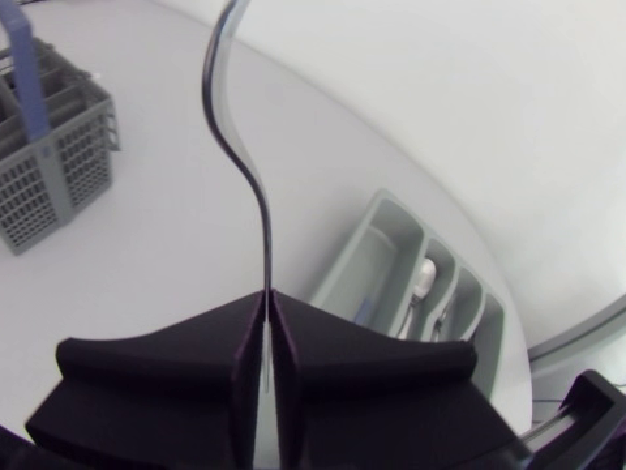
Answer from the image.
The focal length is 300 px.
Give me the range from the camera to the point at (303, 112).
~20.1 in
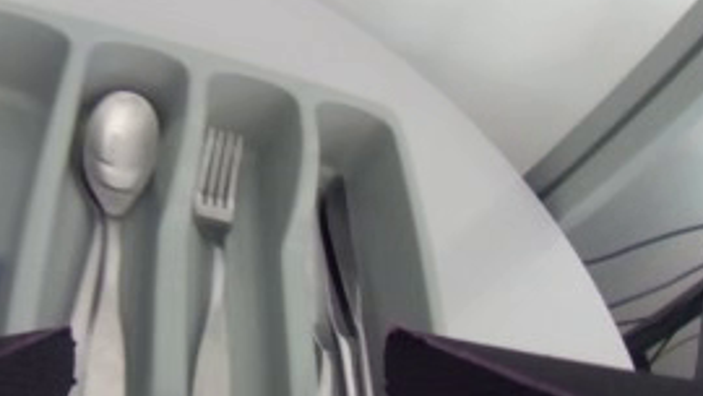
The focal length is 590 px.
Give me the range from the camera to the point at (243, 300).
~11.7 in
